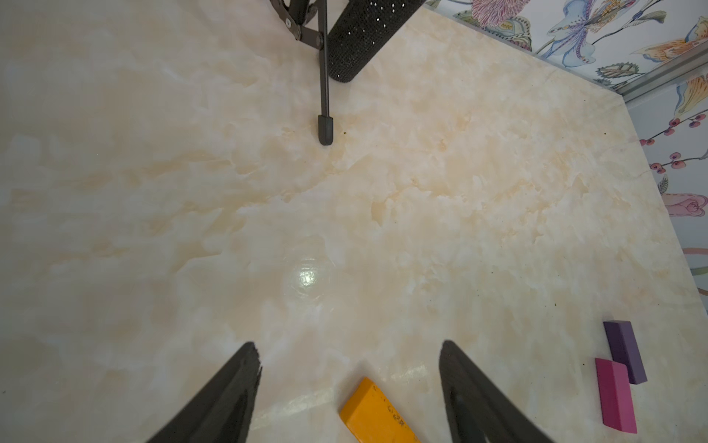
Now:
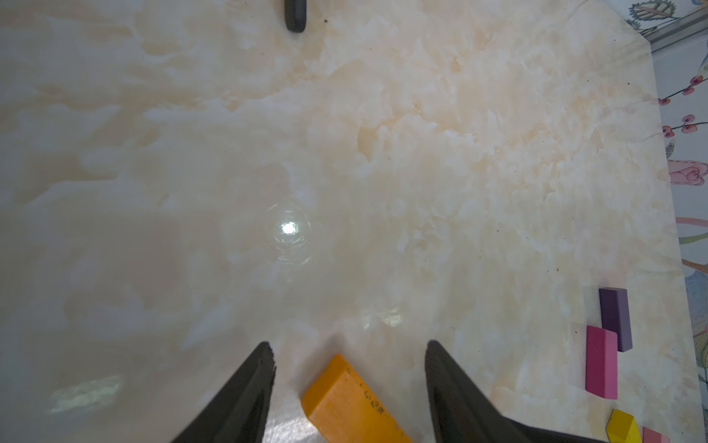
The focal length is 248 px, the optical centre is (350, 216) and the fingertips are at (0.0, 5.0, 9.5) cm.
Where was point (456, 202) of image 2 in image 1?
[452, 251]
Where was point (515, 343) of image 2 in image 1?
[520, 373]
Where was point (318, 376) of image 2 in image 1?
[352, 393]
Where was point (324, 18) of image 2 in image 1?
[343, 131]
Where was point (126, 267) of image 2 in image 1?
[226, 312]
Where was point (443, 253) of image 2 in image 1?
[445, 293]
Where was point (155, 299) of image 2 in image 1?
[241, 334]
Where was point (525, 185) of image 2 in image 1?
[513, 232]
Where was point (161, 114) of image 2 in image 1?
[246, 210]
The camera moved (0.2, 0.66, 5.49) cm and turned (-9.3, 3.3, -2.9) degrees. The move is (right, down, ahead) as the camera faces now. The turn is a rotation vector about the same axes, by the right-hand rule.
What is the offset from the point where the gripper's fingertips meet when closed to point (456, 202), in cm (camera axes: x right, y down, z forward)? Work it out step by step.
Same point in image 1: (452, 251)
Lens distortion: small
Corrected for the turn = (452, 251) rotated by (9.3, -3.3, 2.9) degrees = (434, 215)
Shift in x = 434 - 456 = -22 px
Pixels from centre = 434 - 350 = 84 px
Depth = (focal length * move right - pixels from centre * move ahead) / shift = (248 * 0.2 - 84 * 5.49) / (-22) = (49.6 - 461.16) / (-22) = -411.56 / (-22) = 18.7 cm
Right of the camera = (x - centre x) * depth / focal length = (456 - 350) * 18.7 / 248 = 8.0 cm
Down from the camera = (y - centre y) * depth / focal length = (202 - 216) * 18.7 / 248 = -1.1 cm
From the fingertips = (right, down, depth) - fingertips = (8.0, -1.1, 18.7) - (0.0, 5.0, 9.5) = (8.0, -6.1, 9.2) cm
Between the fingers? no
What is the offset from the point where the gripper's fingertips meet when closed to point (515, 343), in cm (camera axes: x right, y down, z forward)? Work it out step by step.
Same point in image 1: (520, 373)
Lens distortion: small
Corrected for the turn = (520, 373) rotated by (9.3, -3.3, 2.9) degrees = (481, 324)
Shift in x = 481 - 515 = -34 px
Pixels from centre = 481 - 350 = 131 px
Depth = (focal length * move right - pixels from centre * move ahead) / shift = (248 * 0.2 - 131 * 5.49) / (-34) = (49.6 - 719.19) / (-34) = -669.59 / (-34) = 19.7 cm
Right of the camera: about 13.1 cm
Down from the camera: about 9.5 cm
From the fingertips = (right, down, depth) - fingertips = (13.1, 9.5, 19.7) - (0.0, 5.0, 9.5) = (13.1, 4.5, 10.2) cm
Between the fingers? no
